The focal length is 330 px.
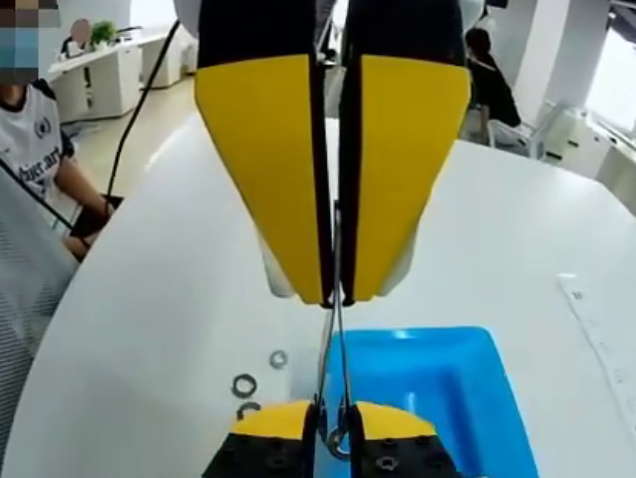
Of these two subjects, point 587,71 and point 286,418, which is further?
point 587,71

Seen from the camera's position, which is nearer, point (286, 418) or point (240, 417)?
point (286, 418)

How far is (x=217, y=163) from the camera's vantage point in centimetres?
46.4

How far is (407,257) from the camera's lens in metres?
0.063

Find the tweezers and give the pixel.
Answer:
[334, 348]

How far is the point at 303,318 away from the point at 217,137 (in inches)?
9.09

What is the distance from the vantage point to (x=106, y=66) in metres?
2.390

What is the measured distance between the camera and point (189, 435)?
178 mm

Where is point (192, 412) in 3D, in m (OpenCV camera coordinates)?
(-0.089, 0.119, 0.192)

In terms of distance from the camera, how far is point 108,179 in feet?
5.954

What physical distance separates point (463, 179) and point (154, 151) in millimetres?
2245

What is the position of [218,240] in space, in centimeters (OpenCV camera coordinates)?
(-10.5, 0.1, 33.3)

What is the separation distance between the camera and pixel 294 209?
57mm

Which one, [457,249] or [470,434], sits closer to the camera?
[470,434]

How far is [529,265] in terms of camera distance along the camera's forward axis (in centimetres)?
35.9

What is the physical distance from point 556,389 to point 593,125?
353.6 cm

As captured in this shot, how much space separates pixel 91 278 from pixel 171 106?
130.13 inches

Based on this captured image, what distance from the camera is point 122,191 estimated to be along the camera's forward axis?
1720 millimetres
